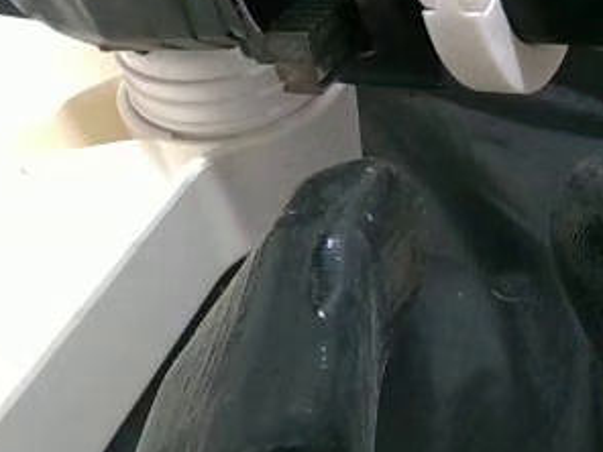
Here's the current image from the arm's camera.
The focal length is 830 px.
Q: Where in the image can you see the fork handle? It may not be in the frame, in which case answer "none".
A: none
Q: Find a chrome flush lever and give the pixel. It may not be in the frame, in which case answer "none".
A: none
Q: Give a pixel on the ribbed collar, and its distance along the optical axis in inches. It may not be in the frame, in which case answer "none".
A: (196,98), 6.2 inches
